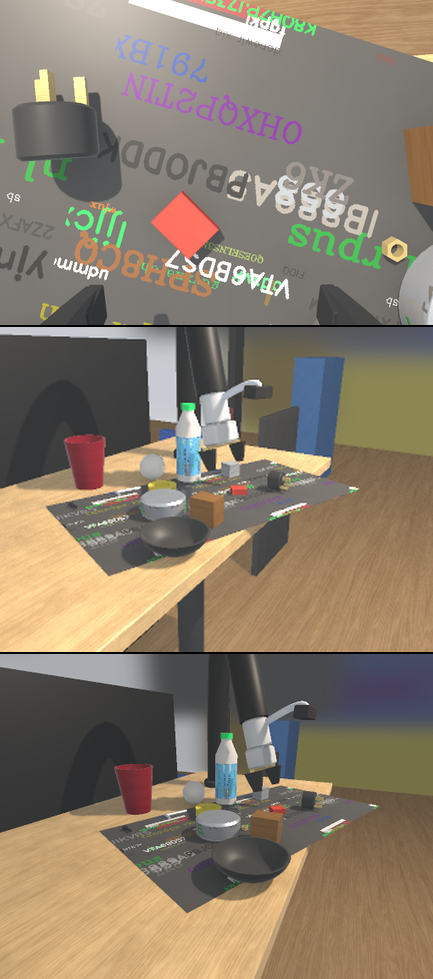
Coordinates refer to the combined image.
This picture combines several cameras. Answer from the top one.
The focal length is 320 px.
How far from the nut at pixel [400, 250] is the block at pixel [185, 225]? Give it in centimetres. Round it.
14 cm.
How far would I have to move to get from the surface at [425, 293] to the charger at pixel [55, 123] in a straight line? Give it in centimetres. Round it.
22 cm.
Could you estimate how far the nut at pixel [400, 250] is from the camera? Give it in centimetres. Round it.
21 cm.
in the picture how much farther away the surface at [331, 252] is than the charger at pixel [55, 123]
Give it in centimetres. Round it.
5 cm.
Find the distance between the surface at [212, 99] and the camera. Give it in centimetres. Round it.
20 cm.
Not the pixel distance, the real one: how far is the surface at [101, 162] from the surface at [212, 99]? Give it in centimetres. Round it.
8 cm.
